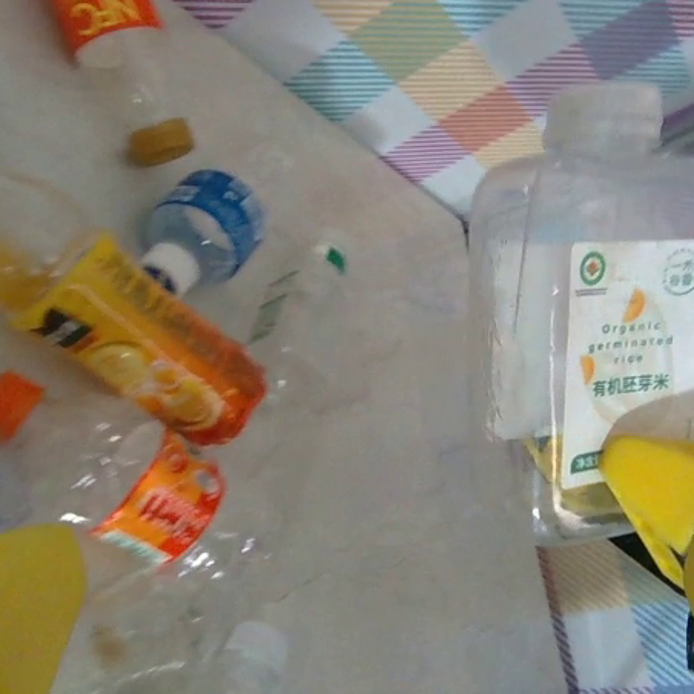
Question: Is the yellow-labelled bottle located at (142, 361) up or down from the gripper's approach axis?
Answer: down

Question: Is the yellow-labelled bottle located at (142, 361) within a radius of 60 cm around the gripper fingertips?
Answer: yes

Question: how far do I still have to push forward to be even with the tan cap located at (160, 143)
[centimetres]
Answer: 32.6 cm

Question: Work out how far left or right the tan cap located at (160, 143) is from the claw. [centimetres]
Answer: 13.8 cm left

